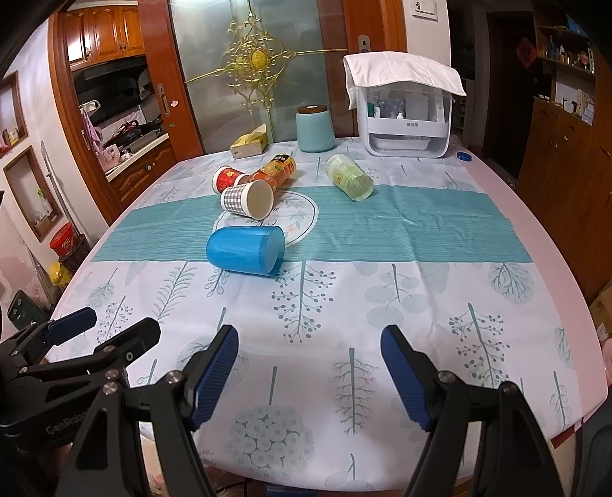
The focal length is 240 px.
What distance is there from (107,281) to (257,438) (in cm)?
43.7

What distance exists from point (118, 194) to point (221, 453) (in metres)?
1.61

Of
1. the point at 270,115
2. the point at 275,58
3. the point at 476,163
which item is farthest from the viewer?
the point at 270,115

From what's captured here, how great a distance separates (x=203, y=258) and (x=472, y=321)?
0.41 meters

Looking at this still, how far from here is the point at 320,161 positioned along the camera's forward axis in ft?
2.02

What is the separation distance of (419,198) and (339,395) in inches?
15.53

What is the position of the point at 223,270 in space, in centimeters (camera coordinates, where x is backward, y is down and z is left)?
(-35.4, 3.3, 12.6)

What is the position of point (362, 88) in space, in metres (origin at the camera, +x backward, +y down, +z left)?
(-0.489, -0.397, -0.138)

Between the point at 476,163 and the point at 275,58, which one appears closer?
the point at 476,163

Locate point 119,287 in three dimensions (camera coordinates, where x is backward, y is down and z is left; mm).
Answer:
(-358, 68, 360)

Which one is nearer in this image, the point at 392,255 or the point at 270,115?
the point at 392,255

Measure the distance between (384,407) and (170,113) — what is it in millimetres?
1095

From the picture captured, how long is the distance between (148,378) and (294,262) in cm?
26.6

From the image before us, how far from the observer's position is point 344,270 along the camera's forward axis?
32.7cm

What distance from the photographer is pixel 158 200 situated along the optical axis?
60.8 centimetres

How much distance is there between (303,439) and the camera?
0.17 m

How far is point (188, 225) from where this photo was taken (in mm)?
469

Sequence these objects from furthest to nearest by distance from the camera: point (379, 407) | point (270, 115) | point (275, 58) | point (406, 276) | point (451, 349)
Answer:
point (270, 115), point (275, 58), point (406, 276), point (451, 349), point (379, 407)

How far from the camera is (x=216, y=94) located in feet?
2.36

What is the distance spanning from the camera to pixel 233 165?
2.271 ft

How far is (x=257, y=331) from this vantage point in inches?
10.62

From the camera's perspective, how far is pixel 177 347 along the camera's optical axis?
0.26m
